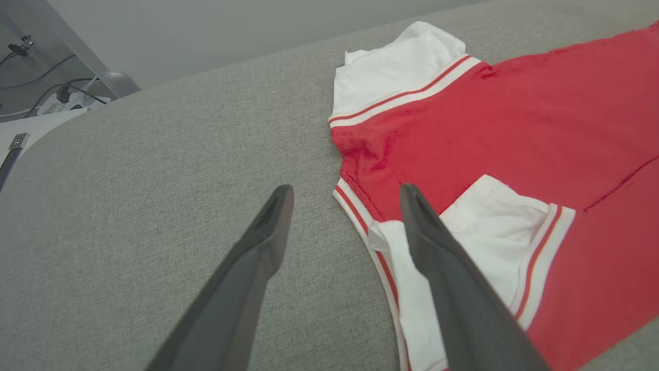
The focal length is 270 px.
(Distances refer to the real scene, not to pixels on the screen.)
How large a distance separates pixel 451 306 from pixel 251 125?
0.771ft

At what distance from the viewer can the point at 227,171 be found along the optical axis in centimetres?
23.5

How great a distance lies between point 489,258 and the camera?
174 millimetres

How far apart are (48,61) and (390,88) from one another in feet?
4.498

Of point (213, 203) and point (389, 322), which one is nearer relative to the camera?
point (389, 322)

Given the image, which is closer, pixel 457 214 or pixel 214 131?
pixel 457 214

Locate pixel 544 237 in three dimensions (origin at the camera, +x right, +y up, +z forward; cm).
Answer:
(14.7, -3.5, 18.1)

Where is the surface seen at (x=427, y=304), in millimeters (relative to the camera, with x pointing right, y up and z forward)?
(61, -74, 170)

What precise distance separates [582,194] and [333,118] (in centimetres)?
20.9

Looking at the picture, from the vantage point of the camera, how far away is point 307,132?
0.810 feet

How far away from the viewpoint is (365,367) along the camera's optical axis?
169 millimetres

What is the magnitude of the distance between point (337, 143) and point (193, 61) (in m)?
0.451

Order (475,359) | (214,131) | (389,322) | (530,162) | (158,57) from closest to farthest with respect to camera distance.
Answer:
(475,359) < (389,322) < (530,162) < (214,131) < (158,57)

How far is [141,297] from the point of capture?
0.648 feet

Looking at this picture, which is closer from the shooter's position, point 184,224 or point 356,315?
point 356,315

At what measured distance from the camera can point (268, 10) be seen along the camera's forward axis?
0.463m

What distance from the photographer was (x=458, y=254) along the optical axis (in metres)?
0.072

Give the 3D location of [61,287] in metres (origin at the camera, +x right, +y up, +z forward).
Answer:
(-0.209, -0.080, 0.208)

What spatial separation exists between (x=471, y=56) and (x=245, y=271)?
286 mm

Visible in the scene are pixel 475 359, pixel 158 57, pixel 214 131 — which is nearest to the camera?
pixel 475 359

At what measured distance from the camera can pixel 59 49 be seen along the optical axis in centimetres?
98.0

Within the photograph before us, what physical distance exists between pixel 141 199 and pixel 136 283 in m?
0.071

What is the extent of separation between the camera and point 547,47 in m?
0.282
